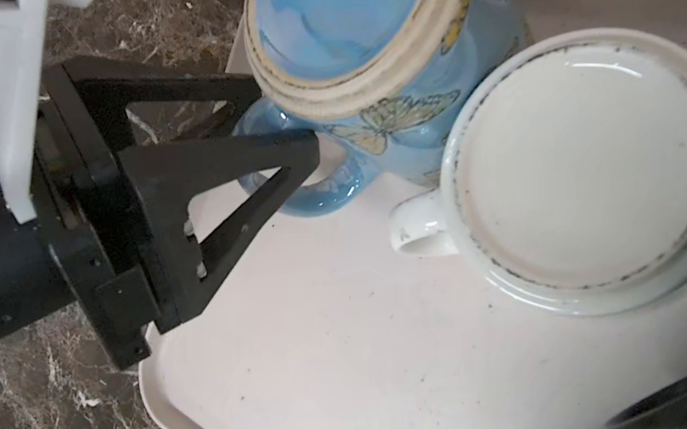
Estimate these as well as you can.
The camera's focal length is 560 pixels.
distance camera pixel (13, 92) 144 millimeters
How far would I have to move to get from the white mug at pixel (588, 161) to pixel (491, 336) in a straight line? 106 millimeters
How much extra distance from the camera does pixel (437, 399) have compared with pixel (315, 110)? 77 millimeters
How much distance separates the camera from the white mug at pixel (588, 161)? 171 millimeters
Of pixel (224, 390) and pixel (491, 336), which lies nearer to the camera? pixel (491, 336)
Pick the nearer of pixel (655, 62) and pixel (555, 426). pixel (655, 62)
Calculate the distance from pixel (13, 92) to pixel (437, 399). 209 millimeters
